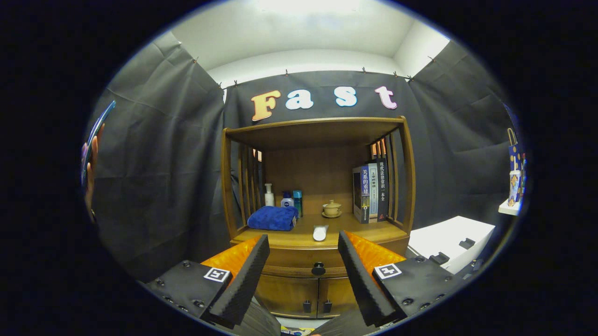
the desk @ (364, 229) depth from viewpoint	49.9 centimeters
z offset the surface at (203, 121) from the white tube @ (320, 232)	58.0 centimeters
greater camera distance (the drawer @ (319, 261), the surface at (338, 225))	The surface at (338, 225)
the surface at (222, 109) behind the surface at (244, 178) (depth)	57.0 centimeters
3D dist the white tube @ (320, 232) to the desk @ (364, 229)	18.3 centimeters
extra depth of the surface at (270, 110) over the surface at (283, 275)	71.6 centimeters
